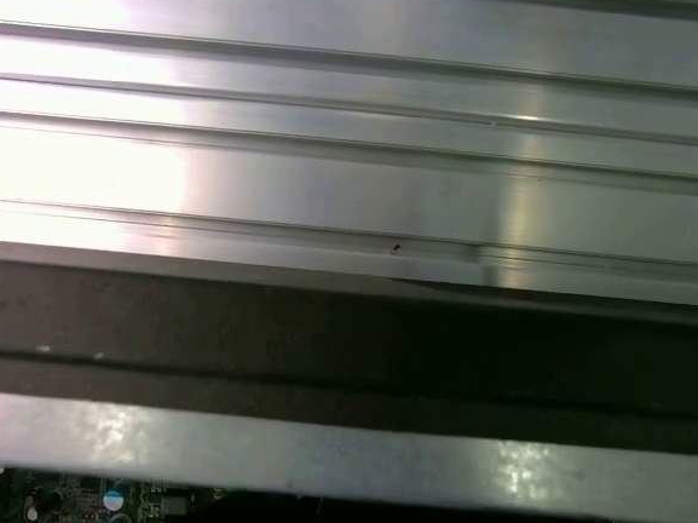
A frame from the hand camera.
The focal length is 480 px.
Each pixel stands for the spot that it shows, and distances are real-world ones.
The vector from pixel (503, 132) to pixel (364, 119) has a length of 0.06 m.
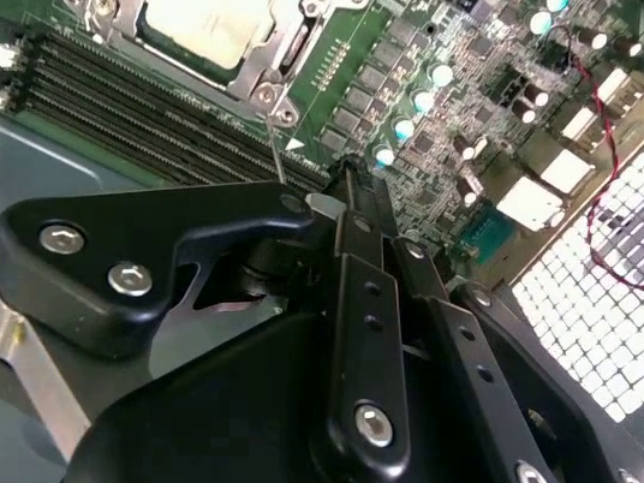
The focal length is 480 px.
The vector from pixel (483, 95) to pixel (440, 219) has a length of 0.06 m.
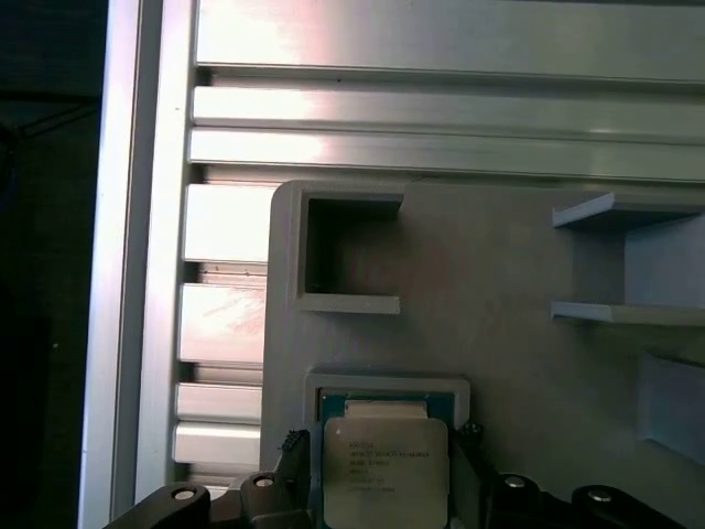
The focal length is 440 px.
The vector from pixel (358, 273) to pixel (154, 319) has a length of 0.08 m.
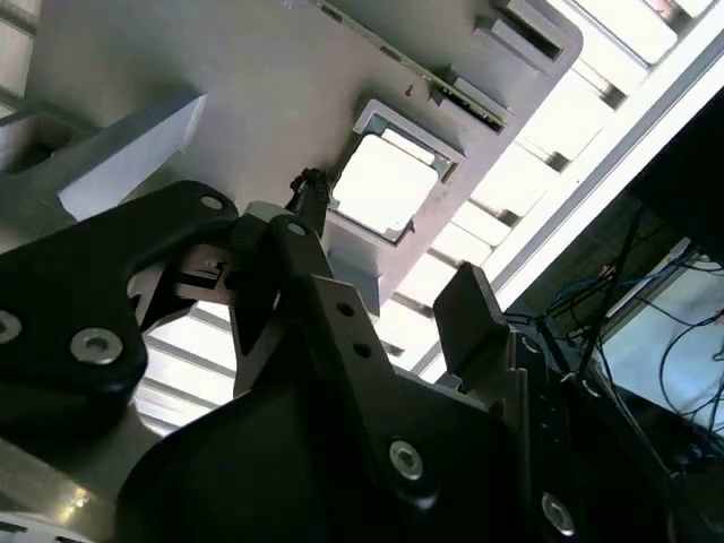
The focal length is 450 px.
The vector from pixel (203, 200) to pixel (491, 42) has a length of 0.16 m.
